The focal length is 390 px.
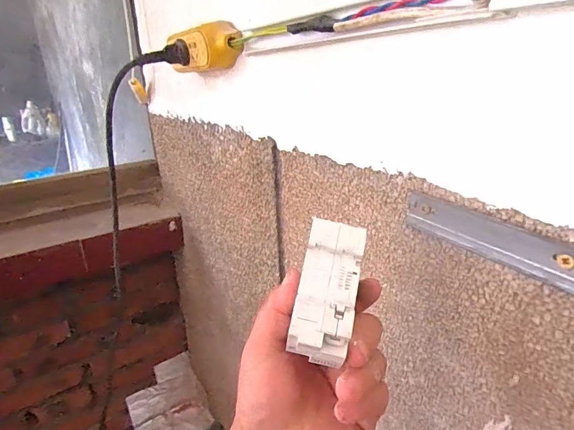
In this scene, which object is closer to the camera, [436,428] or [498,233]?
[498,233]

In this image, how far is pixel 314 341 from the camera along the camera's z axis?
0.22 m

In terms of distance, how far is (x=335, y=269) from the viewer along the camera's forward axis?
247 mm

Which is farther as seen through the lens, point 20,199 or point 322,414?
point 20,199

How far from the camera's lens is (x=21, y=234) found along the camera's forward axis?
2.594 ft

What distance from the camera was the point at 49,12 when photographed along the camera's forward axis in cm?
216.2

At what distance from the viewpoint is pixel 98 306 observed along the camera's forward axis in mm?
902

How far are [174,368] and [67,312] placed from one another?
1.122 feet

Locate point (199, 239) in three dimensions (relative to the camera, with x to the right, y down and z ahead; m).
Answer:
(-0.175, 0.048, 0.782)

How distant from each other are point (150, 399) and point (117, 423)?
92 mm

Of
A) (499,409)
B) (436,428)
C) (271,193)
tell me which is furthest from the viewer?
(271,193)

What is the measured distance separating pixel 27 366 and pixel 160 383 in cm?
32.8

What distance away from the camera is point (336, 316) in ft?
0.75

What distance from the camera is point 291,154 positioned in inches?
18.54

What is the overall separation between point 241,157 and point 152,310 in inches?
23.09

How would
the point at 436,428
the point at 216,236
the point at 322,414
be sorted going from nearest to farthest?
the point at 322,414 → the point at 436,428 → the point at 216,236

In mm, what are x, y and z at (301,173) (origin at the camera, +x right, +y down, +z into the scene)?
(18, -50, 464)

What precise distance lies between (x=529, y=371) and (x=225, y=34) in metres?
0.46

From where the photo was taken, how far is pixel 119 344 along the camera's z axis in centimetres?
96.2

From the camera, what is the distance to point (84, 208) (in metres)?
0.84

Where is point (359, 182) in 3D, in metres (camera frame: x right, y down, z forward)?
(0.073, -0.033, 0.389)

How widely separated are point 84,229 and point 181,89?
1.283 feet

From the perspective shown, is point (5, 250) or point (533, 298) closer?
point (533, 298)
